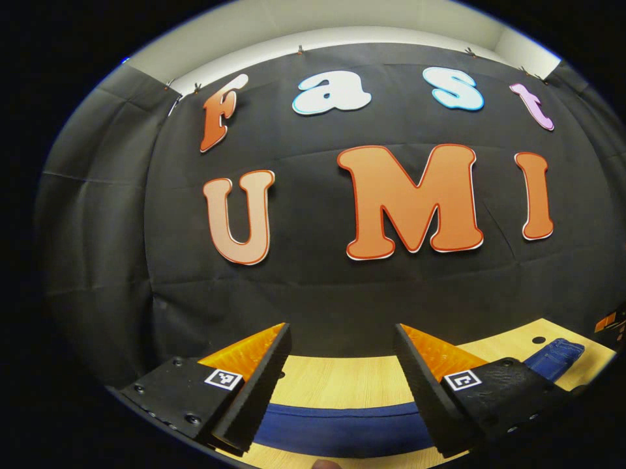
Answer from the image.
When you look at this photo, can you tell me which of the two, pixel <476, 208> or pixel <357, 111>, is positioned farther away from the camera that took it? Pixel <357, 111>
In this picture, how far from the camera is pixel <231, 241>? 24.6 inches
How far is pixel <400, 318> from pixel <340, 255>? 11.0 inches
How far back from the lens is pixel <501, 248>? 16.3 inches
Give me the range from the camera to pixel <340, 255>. 21.5 inches
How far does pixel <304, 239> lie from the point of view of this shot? 22.6 inches
